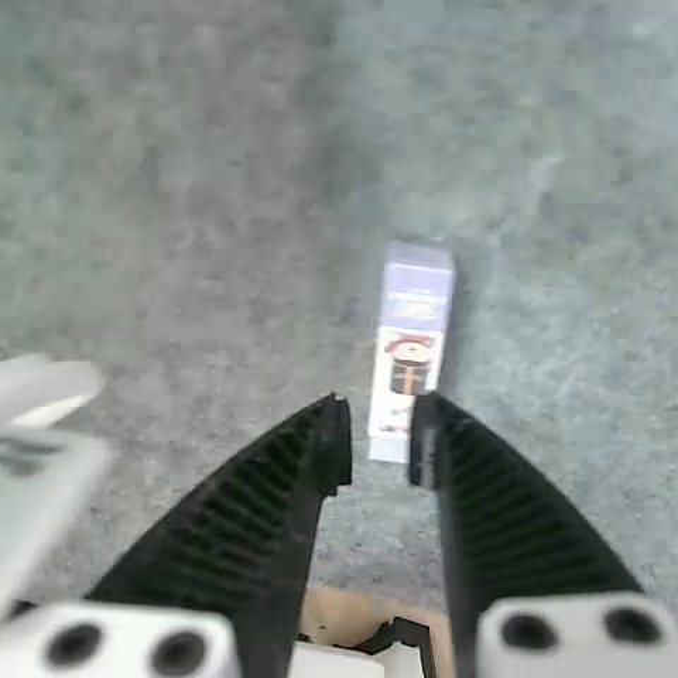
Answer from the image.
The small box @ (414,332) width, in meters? 0.017
